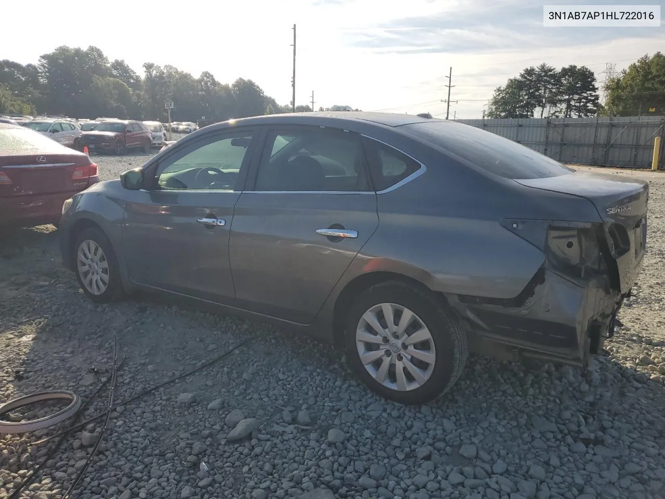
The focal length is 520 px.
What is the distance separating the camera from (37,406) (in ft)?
10.7

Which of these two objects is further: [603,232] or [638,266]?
[638,266]

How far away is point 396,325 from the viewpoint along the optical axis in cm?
313

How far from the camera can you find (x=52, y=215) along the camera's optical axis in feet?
21.8

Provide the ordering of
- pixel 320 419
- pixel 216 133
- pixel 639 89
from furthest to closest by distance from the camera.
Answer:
1. pixel 639 89
2. pixel 216 133
3. pixel 320 419

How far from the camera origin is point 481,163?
3.06 meters

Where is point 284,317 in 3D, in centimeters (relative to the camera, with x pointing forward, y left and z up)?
(367, 34, -47)

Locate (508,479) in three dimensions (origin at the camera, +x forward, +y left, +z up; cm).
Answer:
(261, -87, -114)

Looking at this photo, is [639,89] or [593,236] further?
[639,89]

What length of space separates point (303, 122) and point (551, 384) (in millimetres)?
2441

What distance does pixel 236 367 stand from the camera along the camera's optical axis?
3.73 meters

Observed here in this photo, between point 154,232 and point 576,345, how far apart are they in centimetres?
323

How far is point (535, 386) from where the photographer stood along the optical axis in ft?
11.2

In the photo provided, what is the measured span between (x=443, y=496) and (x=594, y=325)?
1.20m

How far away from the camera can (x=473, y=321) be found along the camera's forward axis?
290 centimetres

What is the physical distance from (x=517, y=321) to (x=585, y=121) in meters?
29.2

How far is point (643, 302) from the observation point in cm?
488

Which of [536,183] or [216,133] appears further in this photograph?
[216,133]

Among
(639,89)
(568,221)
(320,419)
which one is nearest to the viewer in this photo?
(568,221)

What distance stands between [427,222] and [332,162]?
0.86 m

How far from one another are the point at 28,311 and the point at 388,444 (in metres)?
3.62

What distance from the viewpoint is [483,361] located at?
12.2 ft

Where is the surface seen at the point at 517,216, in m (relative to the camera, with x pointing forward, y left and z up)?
(2.73, -0.96, 0.17)
